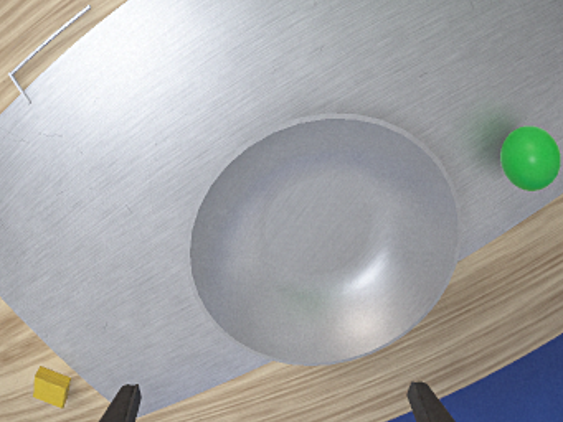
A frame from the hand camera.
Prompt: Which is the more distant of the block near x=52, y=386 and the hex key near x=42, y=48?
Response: The block is deeper.

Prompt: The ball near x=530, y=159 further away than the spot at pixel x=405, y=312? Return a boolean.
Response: false

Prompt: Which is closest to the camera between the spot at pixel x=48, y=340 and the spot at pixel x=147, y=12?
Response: It's the spot at pixel x=147, y=12.

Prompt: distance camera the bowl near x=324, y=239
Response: 28.3 cm.

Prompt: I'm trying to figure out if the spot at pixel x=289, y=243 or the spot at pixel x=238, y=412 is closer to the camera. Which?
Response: The spot at pixel x=289, y=243 is closer to the camera.

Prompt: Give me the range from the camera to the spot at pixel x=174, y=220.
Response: I'd estimate 27.1 cm.

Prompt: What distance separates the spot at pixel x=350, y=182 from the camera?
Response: 26.8 cm.

